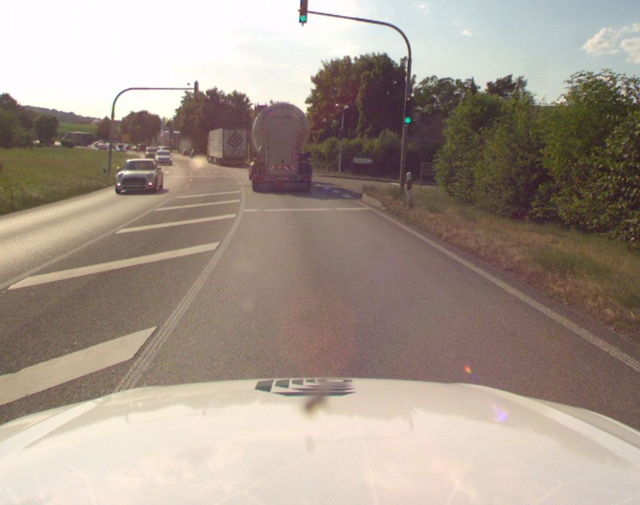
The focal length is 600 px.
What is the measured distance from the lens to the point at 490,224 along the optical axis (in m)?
12.7

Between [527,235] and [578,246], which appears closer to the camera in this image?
[578,246]

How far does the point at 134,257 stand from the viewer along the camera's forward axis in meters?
8.99

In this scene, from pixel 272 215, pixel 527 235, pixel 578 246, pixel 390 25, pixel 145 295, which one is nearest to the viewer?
pixel 145 295

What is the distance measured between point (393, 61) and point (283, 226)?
37939 millimetres

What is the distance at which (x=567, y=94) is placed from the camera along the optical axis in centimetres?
1385

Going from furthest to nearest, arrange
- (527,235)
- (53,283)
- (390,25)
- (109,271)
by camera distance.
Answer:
(390,25) > (527,235) > (109,271) > (53,283)

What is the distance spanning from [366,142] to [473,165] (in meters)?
27.1

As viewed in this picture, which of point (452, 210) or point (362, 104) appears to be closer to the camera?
point (452, 210)

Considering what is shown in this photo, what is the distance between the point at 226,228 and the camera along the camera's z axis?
12714 mm

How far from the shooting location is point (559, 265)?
7.94m

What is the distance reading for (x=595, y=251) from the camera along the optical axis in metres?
9.62

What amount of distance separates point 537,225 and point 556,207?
0.57 metres

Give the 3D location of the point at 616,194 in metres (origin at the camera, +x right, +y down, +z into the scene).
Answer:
(5.62, -1.14, 11.55)

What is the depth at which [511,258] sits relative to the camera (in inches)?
350

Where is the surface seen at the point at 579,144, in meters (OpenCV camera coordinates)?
(5.23, -2.20, 12.10)

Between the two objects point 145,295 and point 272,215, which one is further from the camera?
point 272,215

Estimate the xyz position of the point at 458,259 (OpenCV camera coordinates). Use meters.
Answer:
(1.99, 0.06, 8.89)

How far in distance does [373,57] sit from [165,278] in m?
50.6

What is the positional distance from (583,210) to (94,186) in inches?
863

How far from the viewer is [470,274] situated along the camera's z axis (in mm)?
7731

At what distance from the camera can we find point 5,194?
19.0 m

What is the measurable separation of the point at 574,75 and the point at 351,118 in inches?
1536
